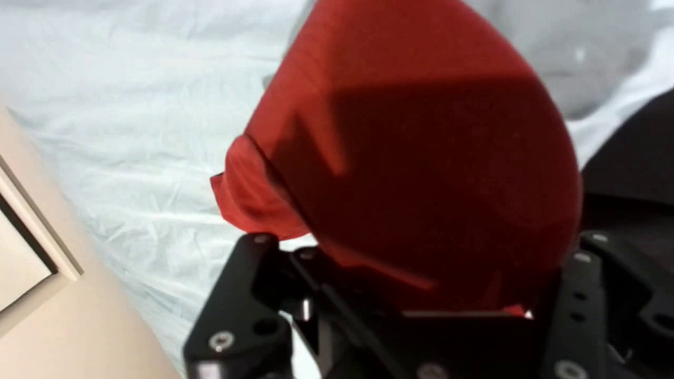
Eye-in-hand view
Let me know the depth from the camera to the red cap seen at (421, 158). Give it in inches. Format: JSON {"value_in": 5.2}
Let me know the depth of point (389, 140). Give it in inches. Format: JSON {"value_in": 5.3}
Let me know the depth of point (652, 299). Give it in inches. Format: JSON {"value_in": 3.9}
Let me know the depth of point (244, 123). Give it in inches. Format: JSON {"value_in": 13.6}
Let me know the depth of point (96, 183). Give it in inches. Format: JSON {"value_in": 22.2}
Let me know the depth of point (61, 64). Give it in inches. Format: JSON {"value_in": 16.9}
